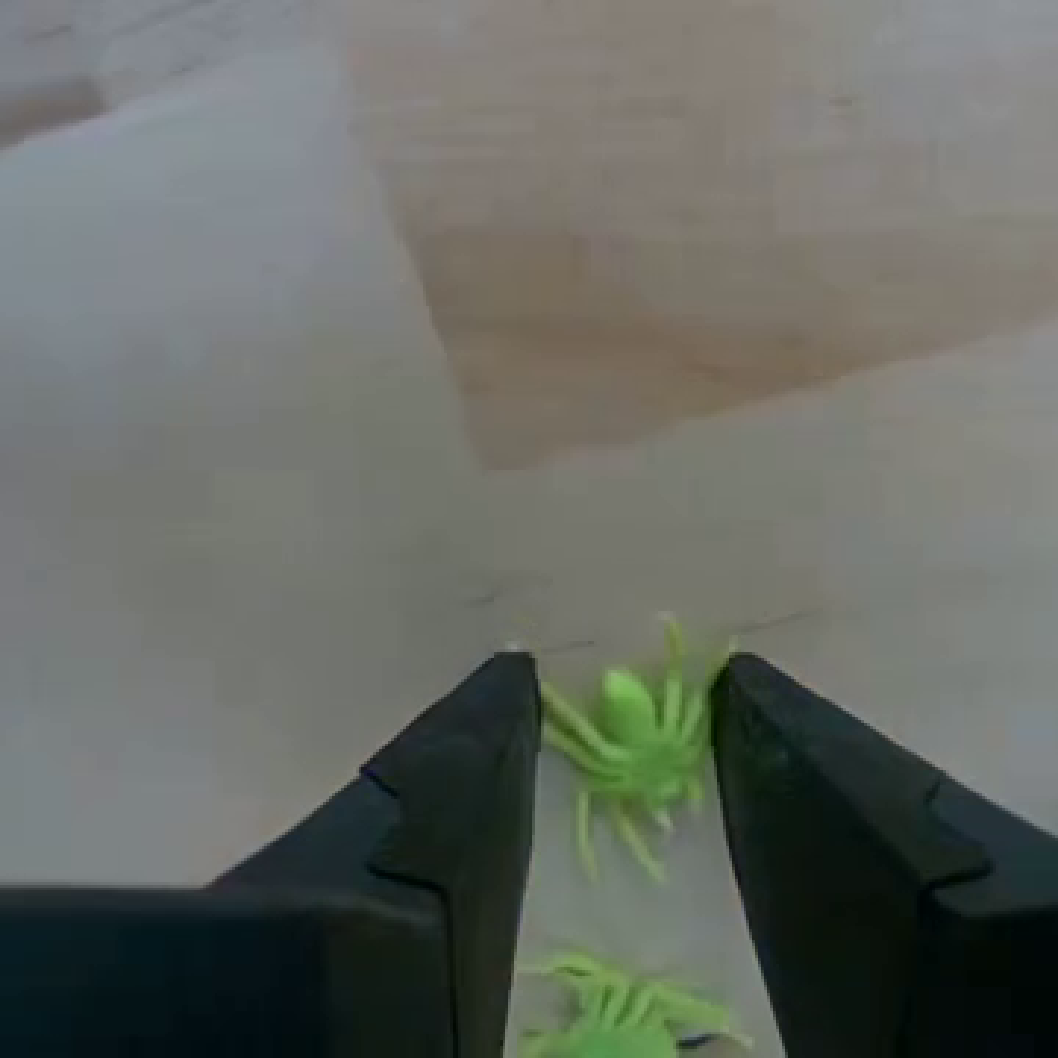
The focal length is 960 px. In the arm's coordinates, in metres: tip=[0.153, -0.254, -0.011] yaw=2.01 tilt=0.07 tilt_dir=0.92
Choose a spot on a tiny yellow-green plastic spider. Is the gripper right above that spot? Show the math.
Tiny yellow-green plastic spider: pixel (636, 747)
Where the gripper would land: (634, 702)
Offset right in the image ≈ 0.001 m
Offset up in the image ≈ -0.006 m
Image right, in the arm's axes = (cos(yaw), sin(yaw)) = (cos(2.01), sin(2.01)) = (-0.425, 0.905)
Image up, in the arm's axes = (-sin(yaw), cos(yaw)) = (-0.905, -0.425)
Move = offset right × image right + offset up × image up = 0.001 × (-0.425, 0.905) + (-0.006) × (-0.905, -0.425) = (0.005, 0.003) m
New position = tip + move = (0.153, -0.254) + (0.005, 0.003) = (0.158, -0.251) m
Length of the move = √(0.005² + 0.003²) = 0.006 m
Lined up (within 0.02 m)? 0.006 < 0.02, so yes
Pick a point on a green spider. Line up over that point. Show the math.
Green spider: pixel (636, 1012)
Where the gripper would land: (634, 702)
Offset right in the image ≈ 0.003 m
Offset up in the image ≈ -0.051 m
Image right, in the arm's axes = (cos(yaw), sin(yaw)) = (cos(2.01), sin(2.01)) = (-0.425, 0.905)
Image up, in the arm's axes = (-sin(yaw), cos(yaw)) = (-0.905, -0.425)
Move = offset right × image right + offset up × image up = 0.003 × (-0.425, 0.905) + (-0.051) × (-0.905, -0.425) = (0.045, 0.024) m
New position = tip + move = (0.153, -0.254) + (0.045, 0.024) = (0.198, -0.230) m
Length of the move = √(0.045² + 0.024²) = 0.051 m
Lined up before moving (within 0.02 m)? 0.051 ≥ 0.02, so no
